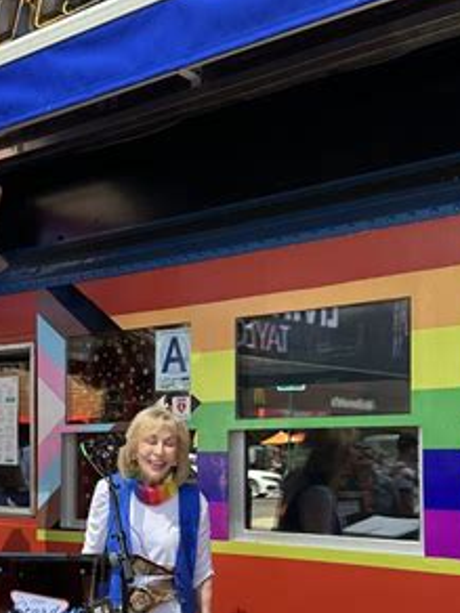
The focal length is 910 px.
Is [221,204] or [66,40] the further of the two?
[221,204]

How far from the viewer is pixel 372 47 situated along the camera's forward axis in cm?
372

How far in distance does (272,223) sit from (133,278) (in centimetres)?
86

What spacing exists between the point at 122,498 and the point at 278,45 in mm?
1919

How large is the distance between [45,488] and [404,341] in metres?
2.20

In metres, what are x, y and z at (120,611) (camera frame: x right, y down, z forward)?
(-0.37, 1.04, 2.98)

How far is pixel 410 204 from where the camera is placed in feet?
12.4

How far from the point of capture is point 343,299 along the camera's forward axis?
154 inches

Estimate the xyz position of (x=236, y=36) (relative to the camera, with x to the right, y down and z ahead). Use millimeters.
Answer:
(15, -823, 2970)

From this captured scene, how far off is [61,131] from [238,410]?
163cm

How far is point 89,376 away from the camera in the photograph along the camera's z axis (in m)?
4.83

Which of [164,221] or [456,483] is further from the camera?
[164,221]

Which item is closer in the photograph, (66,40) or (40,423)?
(66,40)

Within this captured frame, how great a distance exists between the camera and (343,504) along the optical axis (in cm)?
389

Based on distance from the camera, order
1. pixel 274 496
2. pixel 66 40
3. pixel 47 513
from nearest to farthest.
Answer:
1. pixel 66 40
2. pixel 274 496
3. pixel 47 513

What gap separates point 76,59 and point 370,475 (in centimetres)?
201

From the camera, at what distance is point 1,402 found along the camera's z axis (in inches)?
207

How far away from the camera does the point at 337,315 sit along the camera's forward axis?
399 centimetres

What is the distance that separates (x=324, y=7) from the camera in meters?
2.82

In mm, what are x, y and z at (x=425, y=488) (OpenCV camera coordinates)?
(772, 720, 3575)

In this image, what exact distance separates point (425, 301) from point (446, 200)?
0.39 metres

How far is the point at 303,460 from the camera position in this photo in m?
4.04

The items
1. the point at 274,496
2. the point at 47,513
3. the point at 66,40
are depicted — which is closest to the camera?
the point at 66,40
